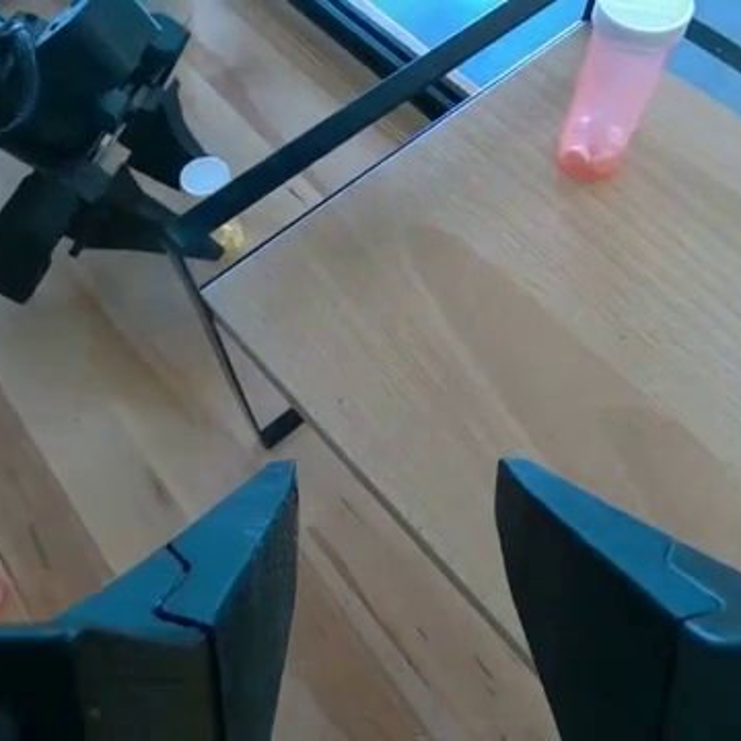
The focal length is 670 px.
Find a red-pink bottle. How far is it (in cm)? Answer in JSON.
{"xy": [608, 71], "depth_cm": 20.0}
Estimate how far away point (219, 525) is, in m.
0.079
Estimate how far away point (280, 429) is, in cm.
35.9
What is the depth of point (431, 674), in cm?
30.9
